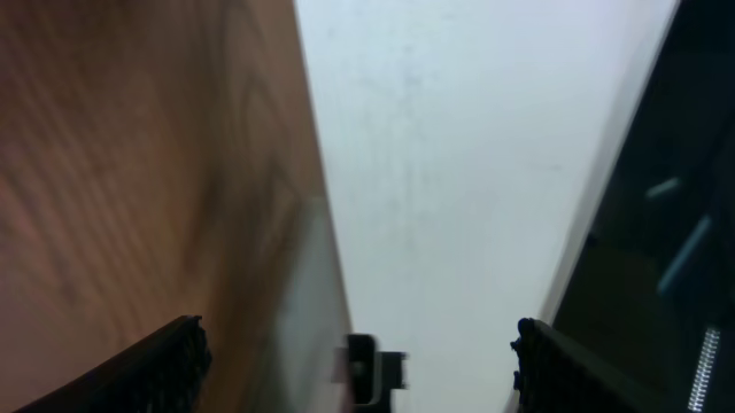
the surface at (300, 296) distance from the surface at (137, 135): 0.382 m
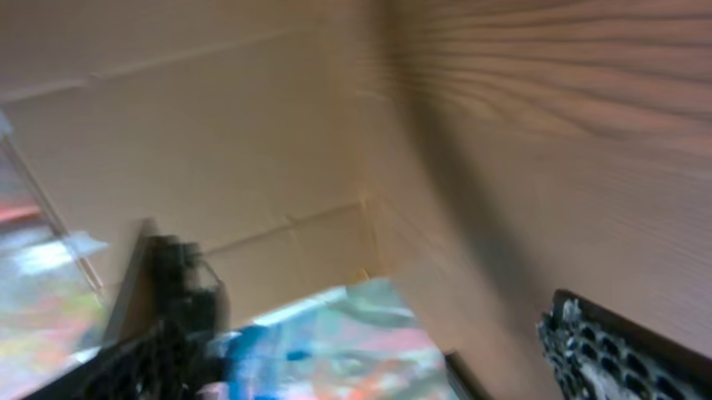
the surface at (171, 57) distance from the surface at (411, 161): 0.477 m
